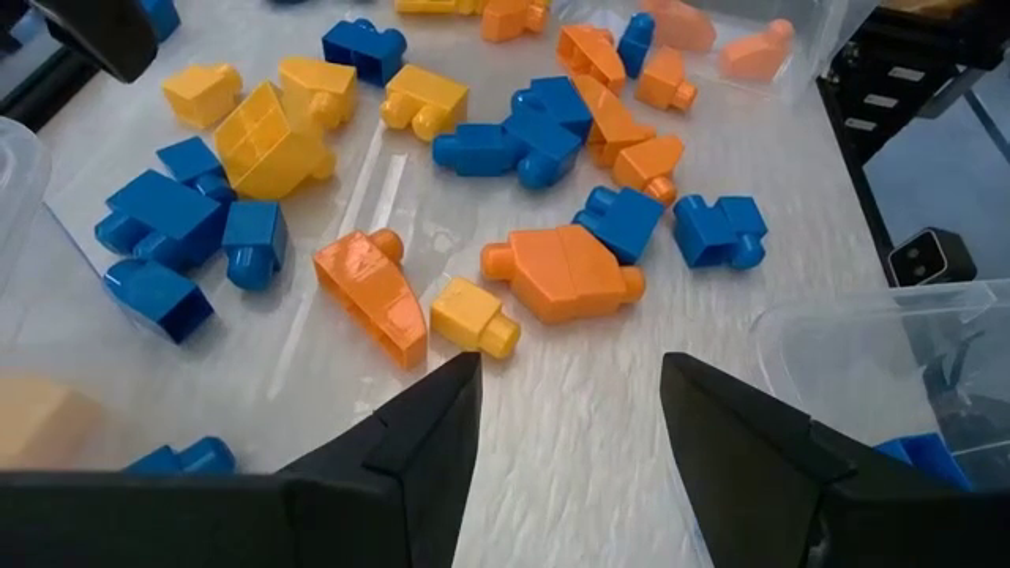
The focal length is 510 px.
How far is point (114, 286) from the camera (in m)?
0.31
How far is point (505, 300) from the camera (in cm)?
37.8
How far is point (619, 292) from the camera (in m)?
0.36
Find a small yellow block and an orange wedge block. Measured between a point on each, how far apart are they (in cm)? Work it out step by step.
Small yellow block: pixel (472, 316), depth ≈ 33.0 cm
Orange wedge block: pixel (371, 297), depth ≈ 32.7 cm
Difference in the image plane ≈ 6.5 cm
Depth difference = 33.0 - 32.7 = 0.3 cm
Straight-line distance = √(difference in the image plane² + depth difference²) = √(6.5² + 0.3²) = 6.5 cm
